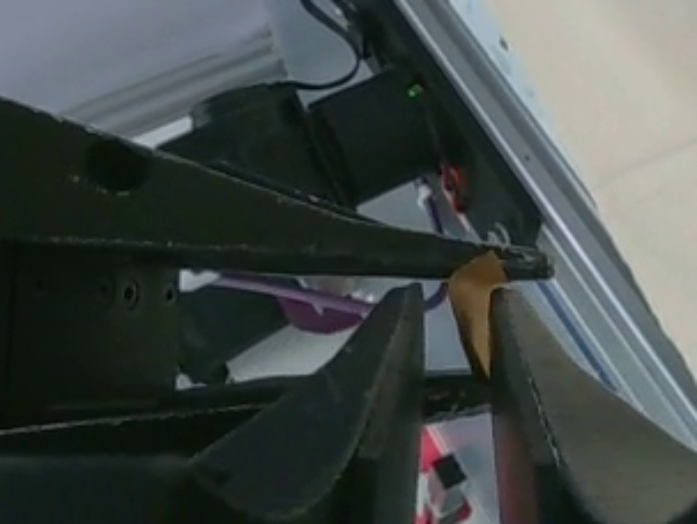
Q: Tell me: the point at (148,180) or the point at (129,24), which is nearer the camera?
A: The point at (148,180) sits closer.
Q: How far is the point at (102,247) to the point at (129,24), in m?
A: Close to 0.675 meters.
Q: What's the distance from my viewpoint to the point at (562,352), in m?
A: 0.108 meters or so.
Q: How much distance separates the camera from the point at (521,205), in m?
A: The depth is 0.447 meters.
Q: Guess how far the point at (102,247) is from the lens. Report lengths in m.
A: The point at (102,247) sits about 0.137 meters away.
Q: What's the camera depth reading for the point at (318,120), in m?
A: Depth: 0.474 meters.
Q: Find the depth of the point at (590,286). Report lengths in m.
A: 0.425 meters from the camera.
